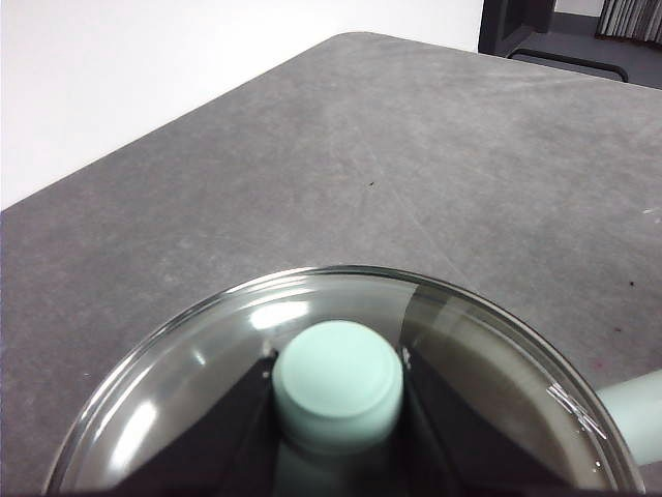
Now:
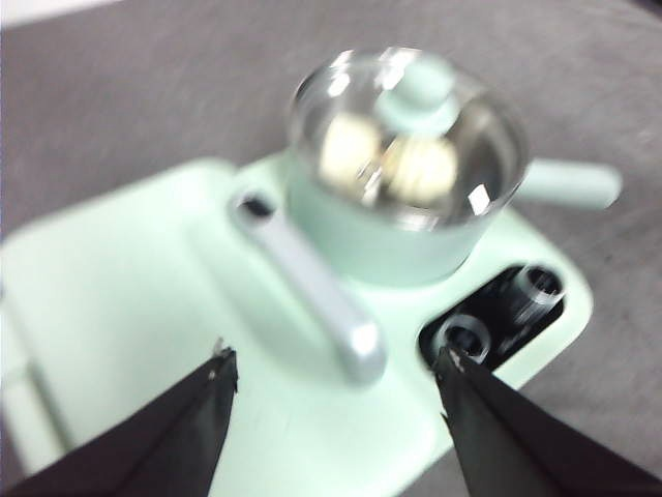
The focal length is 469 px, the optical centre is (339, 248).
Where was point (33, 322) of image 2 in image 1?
out of view
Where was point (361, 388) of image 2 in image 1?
out of view
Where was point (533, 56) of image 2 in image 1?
[470, 159]
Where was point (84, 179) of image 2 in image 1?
out of view
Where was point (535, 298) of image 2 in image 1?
out of view
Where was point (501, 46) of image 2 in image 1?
[428, 159]
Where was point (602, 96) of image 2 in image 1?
[575, 180]
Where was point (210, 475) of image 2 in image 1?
on the gripper
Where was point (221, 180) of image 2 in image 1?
out of view
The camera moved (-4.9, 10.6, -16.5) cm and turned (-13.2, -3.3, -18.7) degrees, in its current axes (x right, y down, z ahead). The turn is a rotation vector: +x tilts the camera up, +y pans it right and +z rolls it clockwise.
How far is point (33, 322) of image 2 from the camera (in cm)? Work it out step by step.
Match in image 1: out of view, so can't triangulate
Estimated depth ≈ 26.5 cm
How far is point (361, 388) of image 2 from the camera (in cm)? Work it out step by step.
Match in image 1: out of view, so can't triangulate
Estimated depth ≈ 26.2 cm
